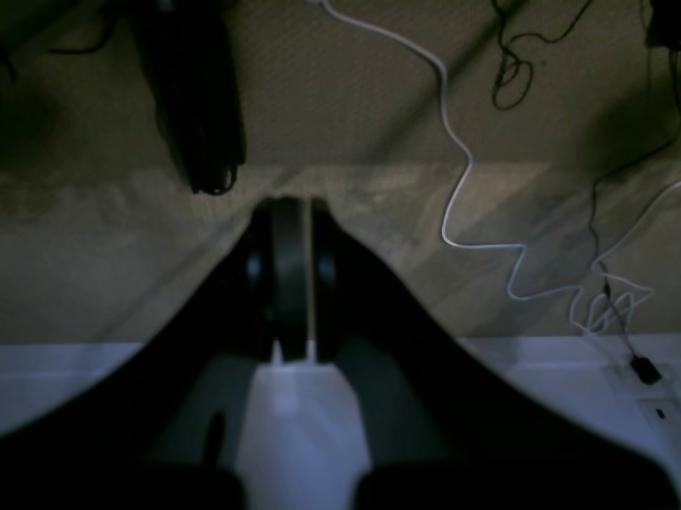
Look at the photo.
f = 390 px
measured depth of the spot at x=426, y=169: 74.5 centimeters
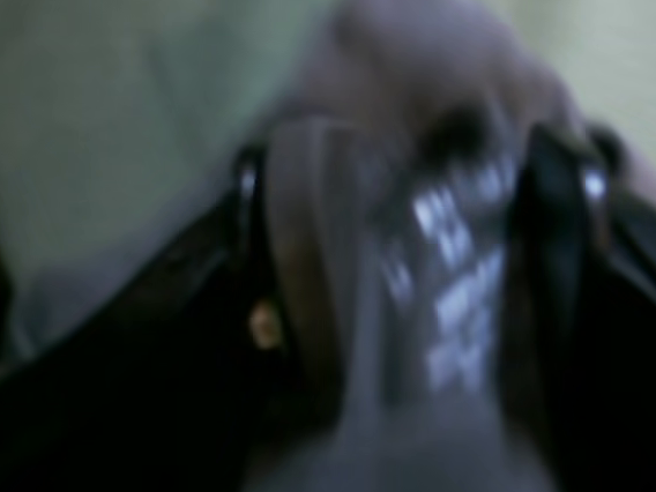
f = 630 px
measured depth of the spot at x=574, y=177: 8.5 centimeters
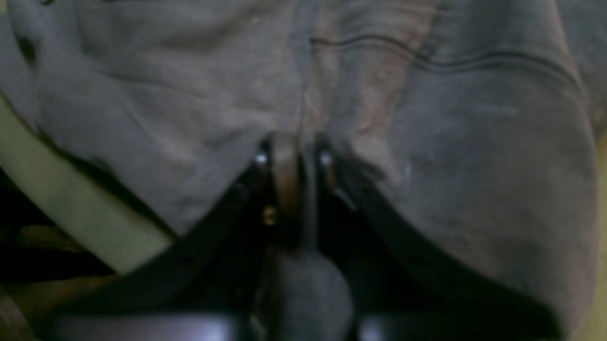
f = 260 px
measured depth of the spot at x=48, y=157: 16.5 centimeters
